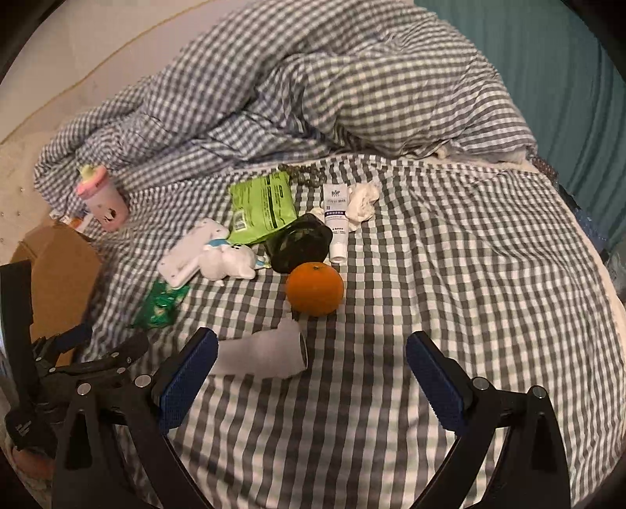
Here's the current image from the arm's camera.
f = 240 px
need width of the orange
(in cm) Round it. Roughly 6 cm.
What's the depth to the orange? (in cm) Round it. Roughly 22 cm from the viewpoint.
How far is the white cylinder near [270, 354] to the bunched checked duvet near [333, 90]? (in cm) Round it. Just about 35 cm.
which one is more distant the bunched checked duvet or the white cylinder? The bunched checked duvet is further away.
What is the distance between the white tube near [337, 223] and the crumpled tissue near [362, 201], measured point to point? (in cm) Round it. Looks like 4 cm.
